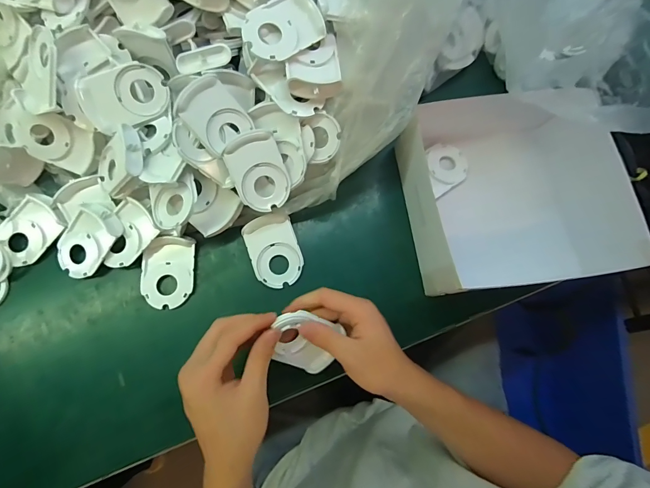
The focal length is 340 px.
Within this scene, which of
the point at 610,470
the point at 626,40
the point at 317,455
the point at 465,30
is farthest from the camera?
the point at 317,455

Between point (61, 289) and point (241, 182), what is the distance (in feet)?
0.808

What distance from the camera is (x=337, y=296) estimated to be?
13.10 inches

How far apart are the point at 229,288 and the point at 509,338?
0.892m

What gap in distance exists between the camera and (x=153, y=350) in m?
0.387

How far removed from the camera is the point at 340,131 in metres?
0.361

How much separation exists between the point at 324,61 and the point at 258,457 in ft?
1.738

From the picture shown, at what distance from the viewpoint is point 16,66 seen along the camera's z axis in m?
0.367

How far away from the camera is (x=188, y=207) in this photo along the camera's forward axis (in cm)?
35.0

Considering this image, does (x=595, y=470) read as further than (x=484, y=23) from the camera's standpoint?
No

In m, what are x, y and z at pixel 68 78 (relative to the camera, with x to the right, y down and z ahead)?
(-0.268, -0.173, 0.341)

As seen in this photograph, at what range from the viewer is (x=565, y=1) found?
0.295 metres

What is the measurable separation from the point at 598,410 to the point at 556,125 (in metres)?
0.922

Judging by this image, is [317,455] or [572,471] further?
[317,455]

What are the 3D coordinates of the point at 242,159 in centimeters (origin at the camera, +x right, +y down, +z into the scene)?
(-8.6, -8.9, 35.0)

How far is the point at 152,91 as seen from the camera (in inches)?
14.09

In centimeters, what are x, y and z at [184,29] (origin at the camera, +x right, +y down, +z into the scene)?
(-15.1, -23.0, 35.0)

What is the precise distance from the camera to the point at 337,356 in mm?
317

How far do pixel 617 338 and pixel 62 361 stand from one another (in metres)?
1.277

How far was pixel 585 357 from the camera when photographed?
0.986 metres

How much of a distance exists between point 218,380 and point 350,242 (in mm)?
221

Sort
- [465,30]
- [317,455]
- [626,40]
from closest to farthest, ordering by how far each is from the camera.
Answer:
[626,40]
[465,30]
[317,455]

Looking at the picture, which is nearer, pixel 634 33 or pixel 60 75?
pixel 60 75
